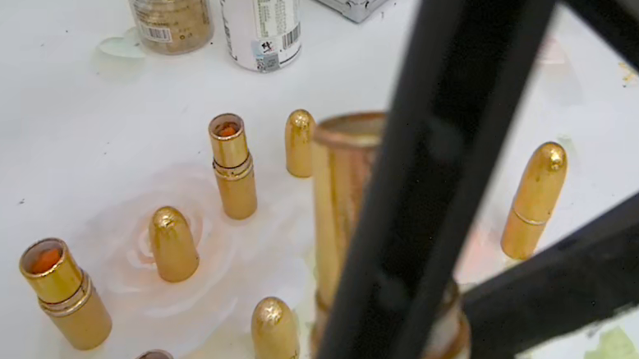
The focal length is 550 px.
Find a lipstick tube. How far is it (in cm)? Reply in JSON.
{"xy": [231, 152], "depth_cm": 26.7}
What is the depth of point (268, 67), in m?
0.375
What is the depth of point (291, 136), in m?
0.306
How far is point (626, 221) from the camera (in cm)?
8.4
